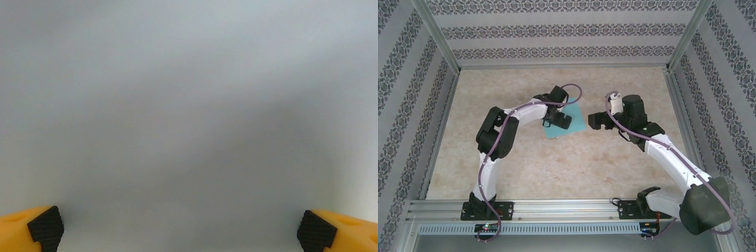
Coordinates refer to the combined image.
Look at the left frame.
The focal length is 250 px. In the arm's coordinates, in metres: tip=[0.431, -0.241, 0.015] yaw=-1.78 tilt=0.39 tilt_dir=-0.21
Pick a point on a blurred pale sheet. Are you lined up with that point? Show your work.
Blurred pale sheet: at (183, 104)
Going straight down, the gripper lands at: (181, 220)
Offset right in the image ≈ 0.000 m
Offset up in the image ≈ 0.044 m
Image right, in the arm's axes = (cos(yaw), sin(yaw)) = (cos(-1.78), sin(-1.78)) = (-0.208, -0.978)
Image up, in the arm's axes = (-sin(yaw), cos(yaw)) = (0.978, -0.208)
Move = offset right × image right + offset up × image up = 0.000 × (-0.208, -0.978) + 0.044 × (0.978, -0.208) = (0.043, -0.009) m
Target = tip + move = (0.431, -0.241) + (0.043, -0.009) = (0.474, -0.250) m
Length of the move = √(0.043² + (-0.009)²) = 0.044 m
Lined up (within 0.02 m)? 0.044 ≥ 0.02, so no
